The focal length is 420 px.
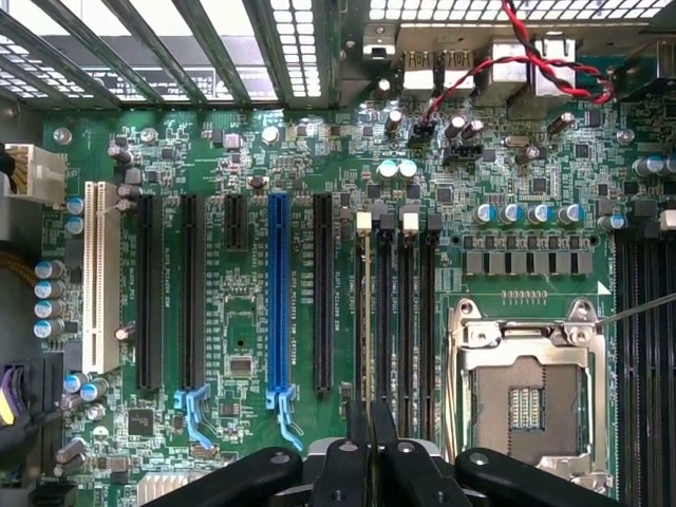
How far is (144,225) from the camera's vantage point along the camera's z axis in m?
0.192

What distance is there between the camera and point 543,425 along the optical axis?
19.4cm

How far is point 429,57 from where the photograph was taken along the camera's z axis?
18.4cm

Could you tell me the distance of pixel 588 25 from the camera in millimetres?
165

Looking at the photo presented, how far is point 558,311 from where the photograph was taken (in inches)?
7.78

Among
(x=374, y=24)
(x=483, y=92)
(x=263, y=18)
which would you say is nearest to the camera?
(x=263, y=18)

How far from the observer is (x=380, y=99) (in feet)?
0.656

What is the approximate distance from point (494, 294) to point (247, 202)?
12.6cm

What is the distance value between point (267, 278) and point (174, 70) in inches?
3.80

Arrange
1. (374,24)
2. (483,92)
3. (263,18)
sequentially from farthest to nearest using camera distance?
1. (483,92)
2. (374,24)
3. (263,18)

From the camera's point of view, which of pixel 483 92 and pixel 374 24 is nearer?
pixel 374 24

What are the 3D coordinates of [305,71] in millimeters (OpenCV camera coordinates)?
(-12, -74, 164)

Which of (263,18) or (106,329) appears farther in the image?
(106,329)

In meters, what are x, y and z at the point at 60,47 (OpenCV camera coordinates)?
(-0.136, -0.104, 0.202)

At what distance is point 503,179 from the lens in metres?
0.200

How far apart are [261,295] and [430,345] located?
3.29 inches

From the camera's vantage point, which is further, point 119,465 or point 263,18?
point 119,465

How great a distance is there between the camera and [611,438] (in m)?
0.195

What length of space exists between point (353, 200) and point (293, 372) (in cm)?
8.7

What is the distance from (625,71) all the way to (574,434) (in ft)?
0.565

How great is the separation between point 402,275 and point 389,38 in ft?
0.338

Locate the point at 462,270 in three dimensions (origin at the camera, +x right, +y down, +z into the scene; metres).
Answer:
(0.060, 0.006, 0.198)

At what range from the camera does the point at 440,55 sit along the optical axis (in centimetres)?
18.6
